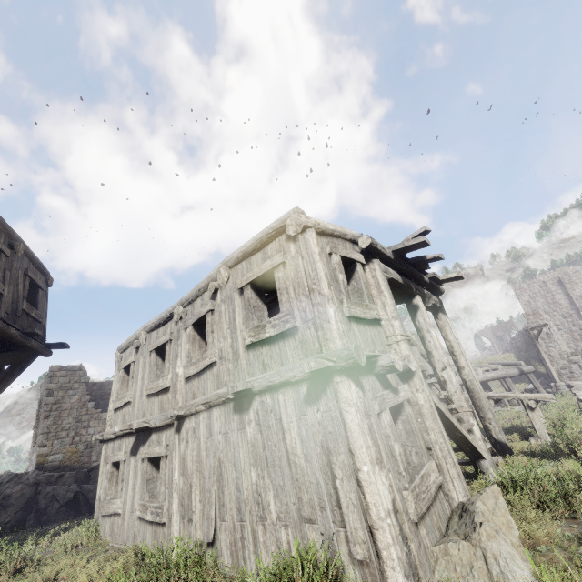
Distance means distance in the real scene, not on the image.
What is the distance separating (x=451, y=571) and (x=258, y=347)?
12.6 ft

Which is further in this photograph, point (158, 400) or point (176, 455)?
point (158, 400)

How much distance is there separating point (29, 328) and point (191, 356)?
594cm

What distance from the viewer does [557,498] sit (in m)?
4.50

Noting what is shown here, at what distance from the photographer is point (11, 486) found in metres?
12.8

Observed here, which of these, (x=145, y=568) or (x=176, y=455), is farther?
(x=176, y=455)

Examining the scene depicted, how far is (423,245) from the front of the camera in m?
6.86

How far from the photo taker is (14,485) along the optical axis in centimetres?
1292

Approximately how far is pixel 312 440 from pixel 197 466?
292 cm

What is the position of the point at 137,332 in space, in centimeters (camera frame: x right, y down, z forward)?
(-500, 135, 949)

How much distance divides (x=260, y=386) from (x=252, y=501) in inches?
69.2

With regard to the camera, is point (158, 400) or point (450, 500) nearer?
point (450, 500)

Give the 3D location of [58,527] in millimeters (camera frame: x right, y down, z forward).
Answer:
(-7741, 7893, 9695)

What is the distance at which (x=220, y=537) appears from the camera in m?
4.91

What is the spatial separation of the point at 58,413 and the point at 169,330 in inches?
652

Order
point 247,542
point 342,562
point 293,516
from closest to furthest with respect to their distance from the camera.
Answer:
point 342,562 → point 293,516 → point 247,542

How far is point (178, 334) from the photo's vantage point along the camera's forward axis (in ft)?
25.0

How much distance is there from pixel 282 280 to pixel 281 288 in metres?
0.15

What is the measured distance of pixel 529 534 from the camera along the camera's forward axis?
12.4 feet

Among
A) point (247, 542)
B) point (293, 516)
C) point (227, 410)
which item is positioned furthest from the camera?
point (227, 410)

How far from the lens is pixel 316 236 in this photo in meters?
5.29

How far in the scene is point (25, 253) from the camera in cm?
959

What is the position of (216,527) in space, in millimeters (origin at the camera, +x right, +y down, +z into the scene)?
(-1279, 4089, 5023)
